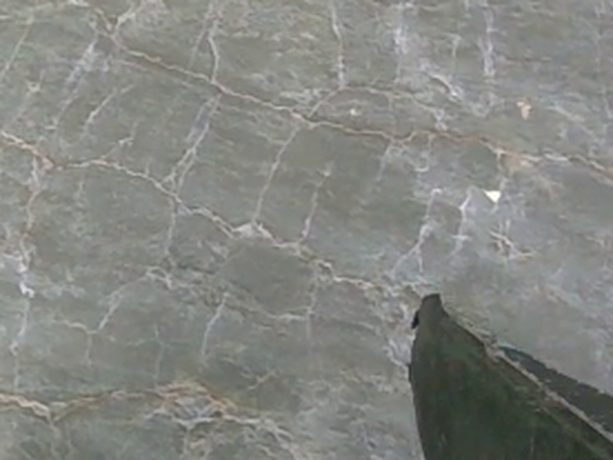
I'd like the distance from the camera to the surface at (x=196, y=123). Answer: 22.3 centimeters
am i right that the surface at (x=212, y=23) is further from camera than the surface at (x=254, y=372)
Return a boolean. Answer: True
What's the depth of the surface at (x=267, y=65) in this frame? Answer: 23.1 centimeters
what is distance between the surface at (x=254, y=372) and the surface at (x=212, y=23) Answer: 8.7 centimeters
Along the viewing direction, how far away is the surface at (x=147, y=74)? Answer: 22.7 centimeters
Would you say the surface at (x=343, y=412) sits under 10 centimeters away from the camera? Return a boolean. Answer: False
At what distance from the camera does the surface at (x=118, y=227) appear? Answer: 21.1 centimeters
